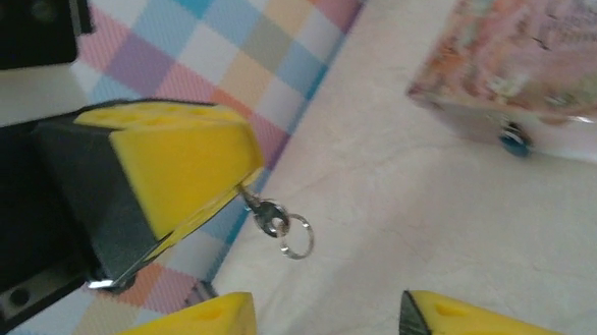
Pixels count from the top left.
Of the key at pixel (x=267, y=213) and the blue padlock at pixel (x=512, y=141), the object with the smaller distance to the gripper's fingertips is the key.
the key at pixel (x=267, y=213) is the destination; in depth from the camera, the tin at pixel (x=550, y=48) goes closer
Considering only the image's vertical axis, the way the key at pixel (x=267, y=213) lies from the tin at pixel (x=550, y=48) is down.
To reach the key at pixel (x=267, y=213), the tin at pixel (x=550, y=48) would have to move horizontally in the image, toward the left.
